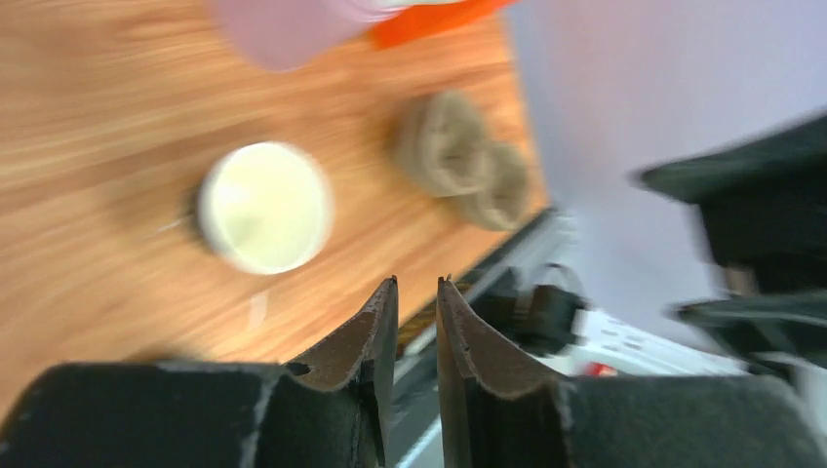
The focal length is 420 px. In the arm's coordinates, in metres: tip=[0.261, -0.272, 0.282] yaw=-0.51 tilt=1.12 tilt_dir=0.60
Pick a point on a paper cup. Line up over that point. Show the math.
Paper cup: pixel (265, 199)
Going straight down, the gripper lands at: (193, 268)
Offset right in the picture ≈ 0.024 m
Offset up in the picture ≈ 0.052 m
Picture right, in the arm's axes = (cos(yaw), sin(yaw)) = (cos(-0.51), sin(-0.51)) = (0.873, -0.488)
Picture up, in the arm's axes = (-sin(yaw), cos(yaw)) = (0.488, 0.873)
Move = offset right · picture right + offset up · picture up = 0.024 · (0.873, -0.488) + 0.052 · (0.488, 0.873) = (0.046, 0.034) m
Goal = tip + move = (0.261, -0.272) + (0.046, 0.034) = (0.307, -0.238) m
Distance to move = √(0.046² + 0.034²) = 0.057 m
Lined up before the move (within 0.02 m)? 0.057 ≥ 0.02, so no
